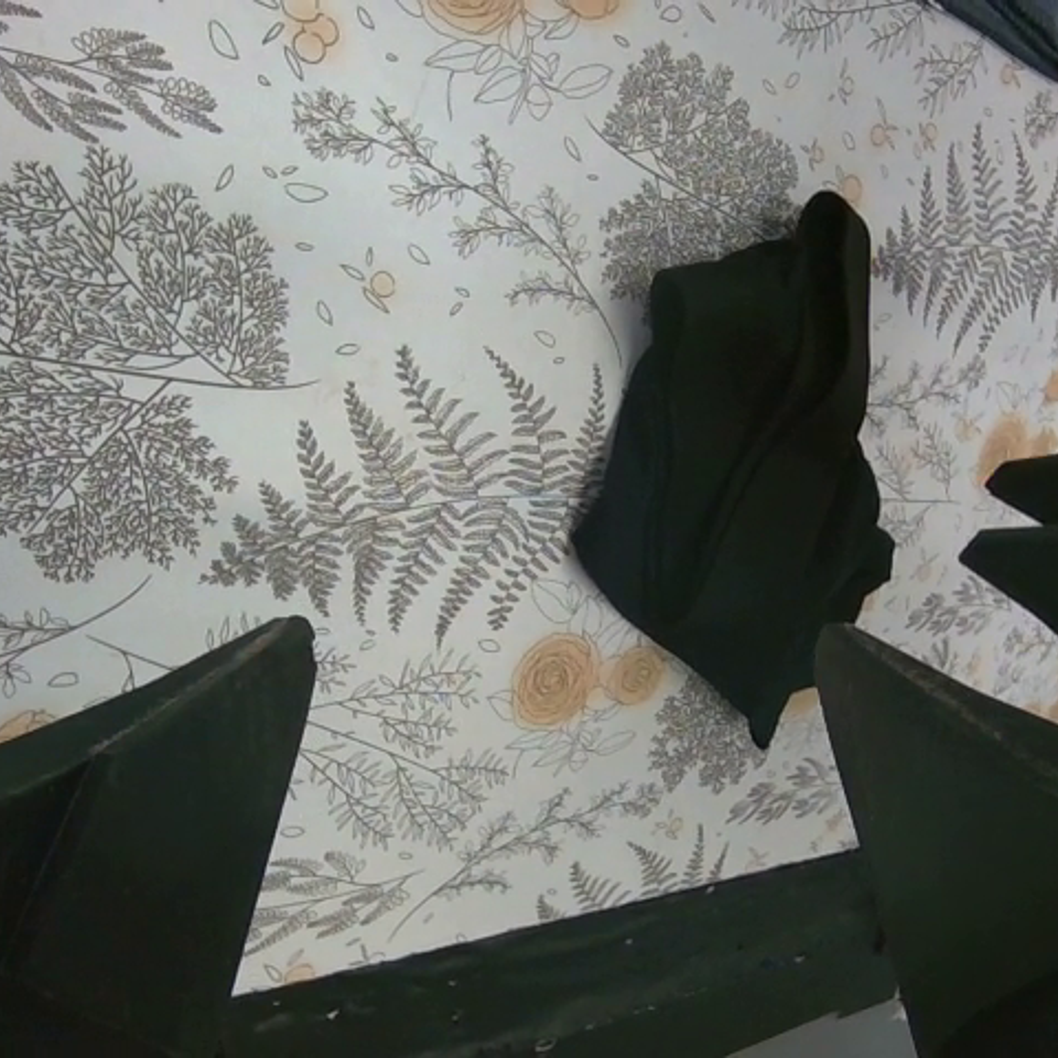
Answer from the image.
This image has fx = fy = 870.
The longest visible dimension of the black fabric at column 732, row 538 is 7.2 inches.
The distance from the camera to the black fabric at column 732, row 538 is 12.7 inches.
